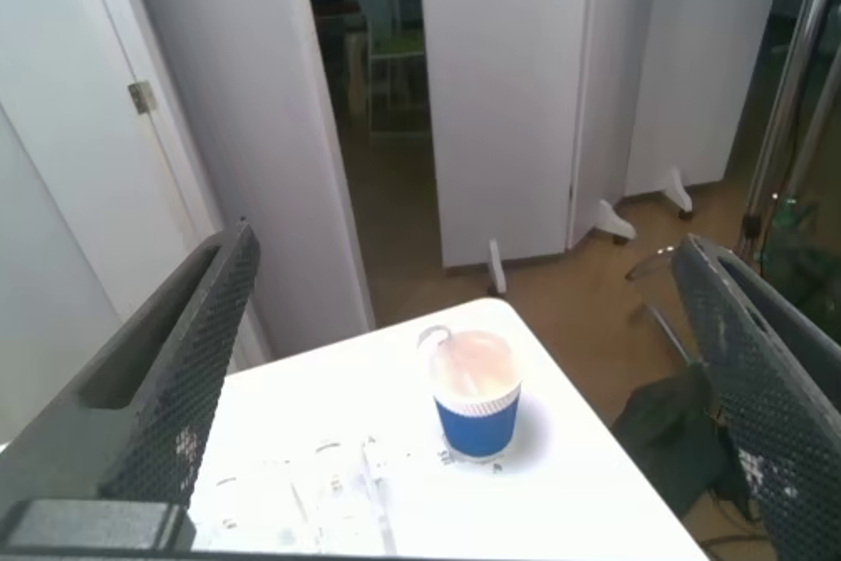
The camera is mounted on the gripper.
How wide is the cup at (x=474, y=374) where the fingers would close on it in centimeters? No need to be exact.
I'd estimate 7cm.
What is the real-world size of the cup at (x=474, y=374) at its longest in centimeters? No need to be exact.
My estimate is 10cm.
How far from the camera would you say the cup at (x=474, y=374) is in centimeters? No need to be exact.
Looks like 41cm.
